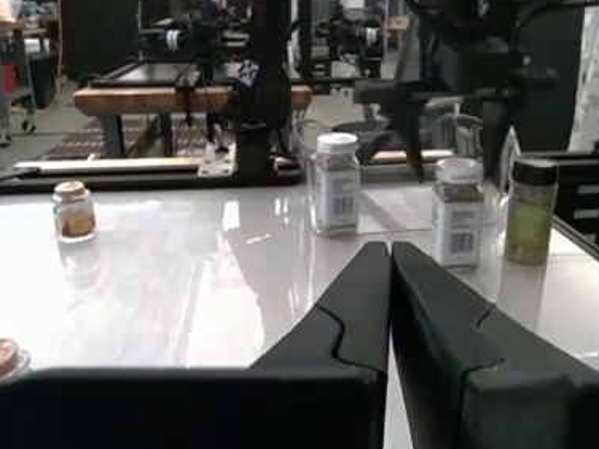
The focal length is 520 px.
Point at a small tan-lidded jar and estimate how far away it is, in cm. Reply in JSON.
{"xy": [75, 207], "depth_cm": 57.3}
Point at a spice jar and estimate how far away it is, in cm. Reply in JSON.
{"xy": [458, 212], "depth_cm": 51.0}
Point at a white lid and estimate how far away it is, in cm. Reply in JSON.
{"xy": [461, 171], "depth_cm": 50.1}
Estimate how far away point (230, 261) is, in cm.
53.5
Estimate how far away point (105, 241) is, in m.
0.579
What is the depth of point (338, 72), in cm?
228.6
